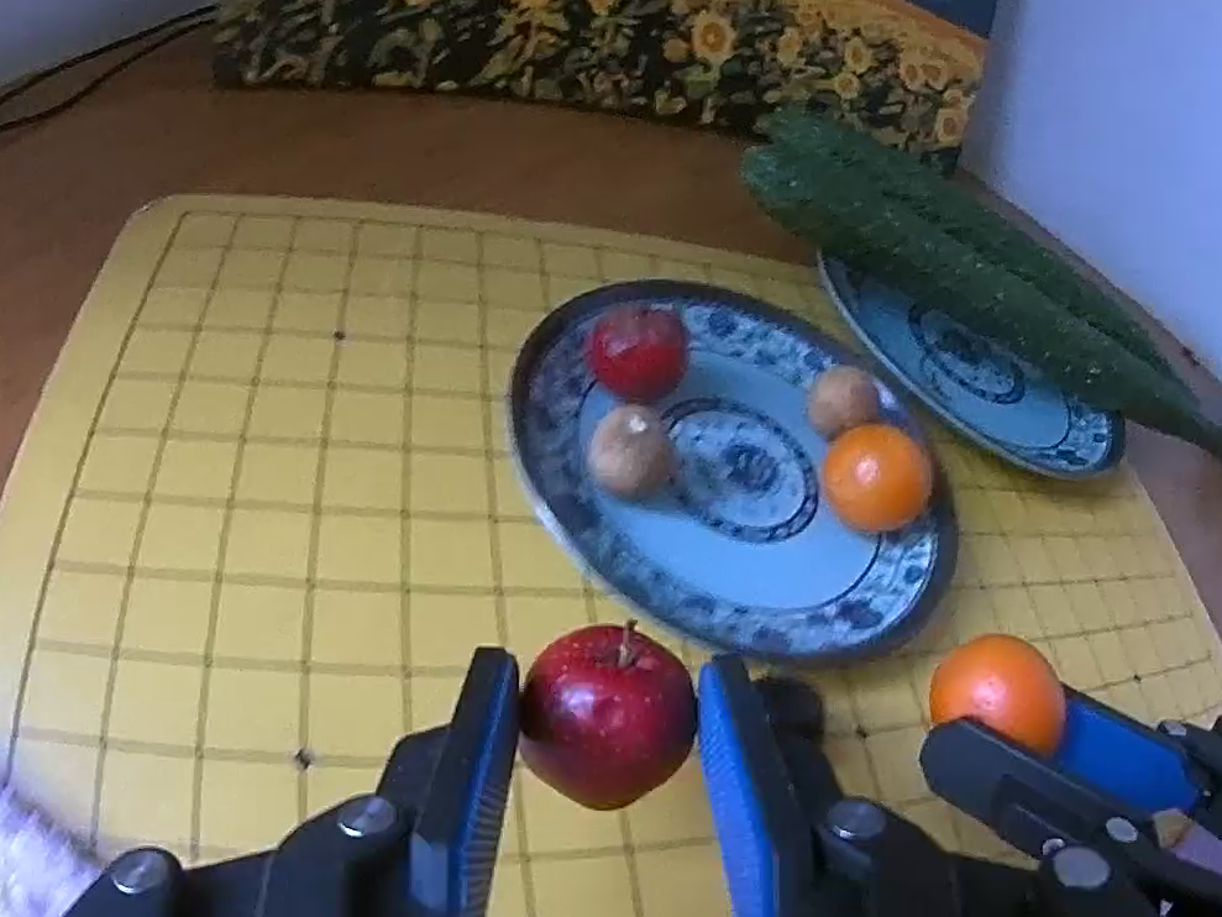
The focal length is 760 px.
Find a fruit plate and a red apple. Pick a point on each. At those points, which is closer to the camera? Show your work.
Fruit plate: pixel (739, 557), depth ~ 21.0 cm
Red apple: pixel (608, 702), depth ~ 11.5 cm
Compare the depths: 11.5 < 21.0
Closer to the camera: red apple
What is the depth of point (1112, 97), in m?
0.429
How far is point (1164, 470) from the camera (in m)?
0.338
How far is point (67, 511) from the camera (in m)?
0.163
